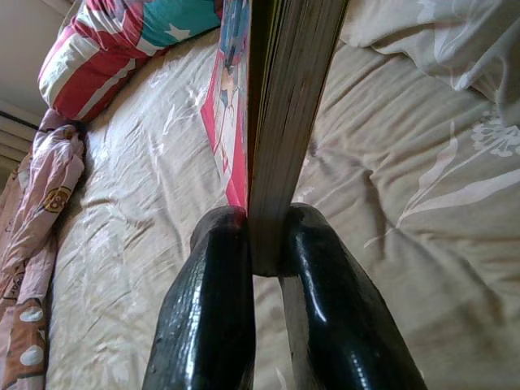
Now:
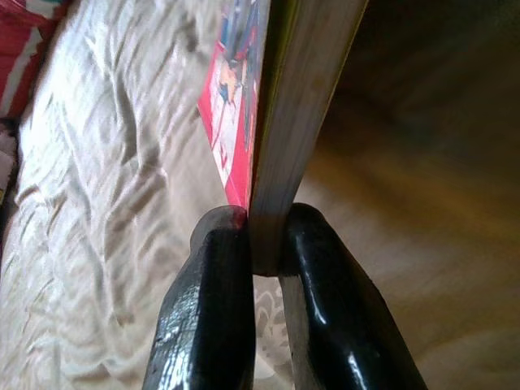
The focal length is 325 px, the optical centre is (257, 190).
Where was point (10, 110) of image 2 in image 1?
[85, 115]
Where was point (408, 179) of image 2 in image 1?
[499, 329]
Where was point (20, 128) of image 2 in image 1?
[90, 134]
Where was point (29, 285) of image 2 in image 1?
[100, 289]
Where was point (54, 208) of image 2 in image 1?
[137, 228]
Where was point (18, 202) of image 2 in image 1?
[85, 206]
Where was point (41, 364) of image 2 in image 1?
[116, 364]
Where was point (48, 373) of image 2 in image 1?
[126, 374]
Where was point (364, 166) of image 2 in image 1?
[468, 310]
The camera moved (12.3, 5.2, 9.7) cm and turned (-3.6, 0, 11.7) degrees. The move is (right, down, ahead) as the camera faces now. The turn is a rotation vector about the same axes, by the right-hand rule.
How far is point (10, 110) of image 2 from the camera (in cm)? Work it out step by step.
Match in image 1: (85, 115)
Lens distortion: small
Without the rotation = (85, 115) rotated by (3.6, 0, -11.7) degrees = (69, 131)
Parallax in x = 69 - 10 = 59 px
Pixels from centre = 69 - 257 = -188 px
Depth = (focal length * move right - pixels from centre * move ahead) / parallax = (325 * 12.3 - (-188) * 9.7) / 59 = (3997.5 - (-1823.6)) / 59 = 5821.1 / 59 = 98.7 cm
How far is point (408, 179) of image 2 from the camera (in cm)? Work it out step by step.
Match in image 1: (499, 329)
Lens distortion: small
Without the rotation = (499, 329) rotated by (3.6, 0, -11.7) degrees = (515, 255)
Parallax in x = 515 - 408 = 107 px
Pixels from centre = 515 - 257 = 258 px
Depth = (focal length * move right - pixels from centre * move ahead) / parallax = (325 * 12.3 - 258 * 9.7) / 107 = (3997.5 - 2502.6) / 107 = 1494.9 / 107 = 14.0 cm
